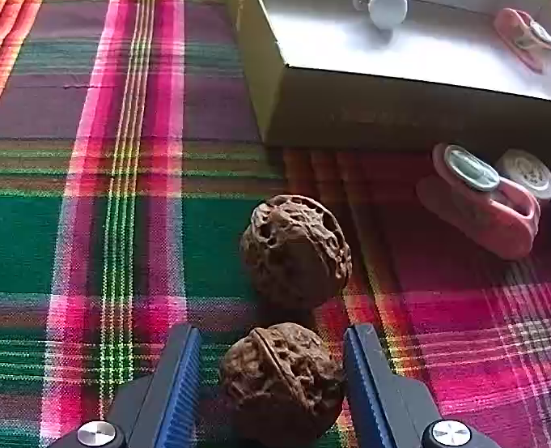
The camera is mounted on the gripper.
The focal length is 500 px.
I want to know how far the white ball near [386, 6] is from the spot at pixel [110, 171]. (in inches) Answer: 6.8 inches
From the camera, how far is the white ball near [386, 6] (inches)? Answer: 9.6 inches
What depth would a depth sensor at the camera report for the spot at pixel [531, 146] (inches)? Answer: 8.2 inches
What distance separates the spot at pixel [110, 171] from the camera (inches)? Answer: 6.4 inches
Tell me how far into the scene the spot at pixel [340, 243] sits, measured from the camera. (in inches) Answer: 5.4 inches
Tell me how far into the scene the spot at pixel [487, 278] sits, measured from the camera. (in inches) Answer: 6.5 inches
